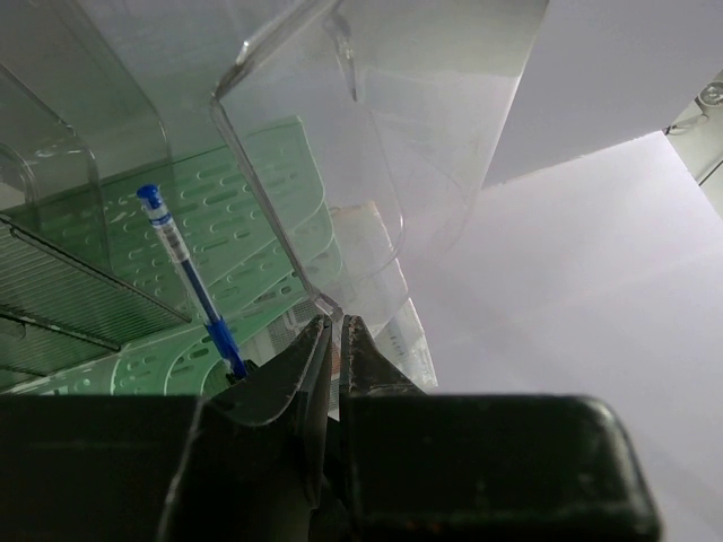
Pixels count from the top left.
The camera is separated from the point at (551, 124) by 69.8 centimeters.
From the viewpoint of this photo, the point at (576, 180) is 83.3 centimeters away.
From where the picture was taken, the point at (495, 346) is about 74.8 centimeters away.
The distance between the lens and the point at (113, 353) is 30.9 centimeters.
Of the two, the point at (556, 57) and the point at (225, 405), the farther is the point at (556, 57).
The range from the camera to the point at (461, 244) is 80.8 centimeters.
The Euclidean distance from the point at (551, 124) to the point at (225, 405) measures 75.6 centimeters.
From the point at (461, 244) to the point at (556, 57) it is 34.5 centimeters.
